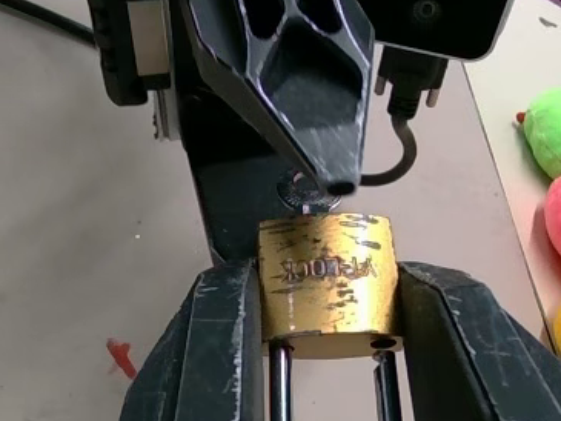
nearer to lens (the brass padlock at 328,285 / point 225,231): The brass padlock at 328,285.
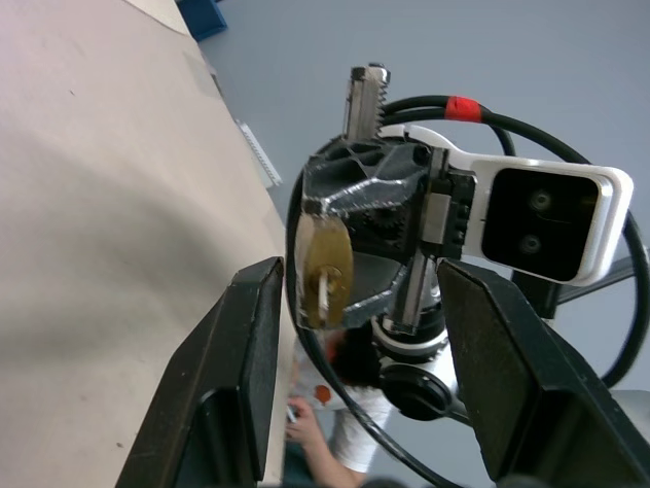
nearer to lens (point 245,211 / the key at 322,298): The key at 322,298.
